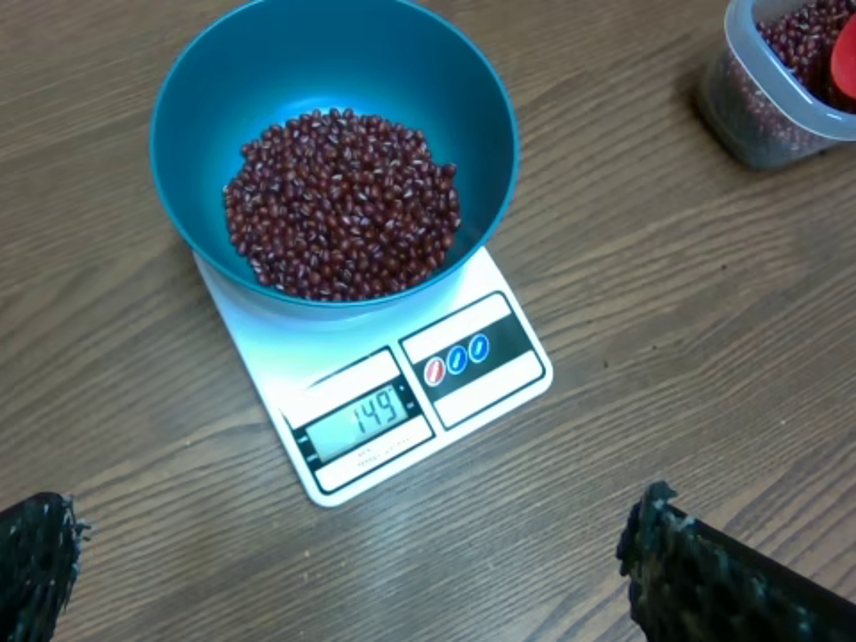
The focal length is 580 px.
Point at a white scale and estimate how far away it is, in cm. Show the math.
Pixel: (382, 382)
Edges: (257, 386), (494, 267)
Size in pixels = √((494 - 257)² + (386 - 267)²) = 265 px
True size ≈ 15.2 cm
Distance = focal length · true size / size in pixels = 580 · 15.2 / 265 = 33.3 cm
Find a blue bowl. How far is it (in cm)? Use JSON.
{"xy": [295, 56], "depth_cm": 31.4}
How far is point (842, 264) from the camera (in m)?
0.377
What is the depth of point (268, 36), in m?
0.299
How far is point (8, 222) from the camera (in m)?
0.358
